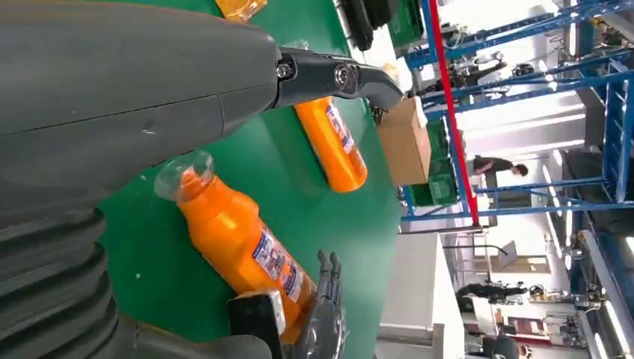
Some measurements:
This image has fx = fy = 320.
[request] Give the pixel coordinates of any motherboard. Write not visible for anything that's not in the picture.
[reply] not visible
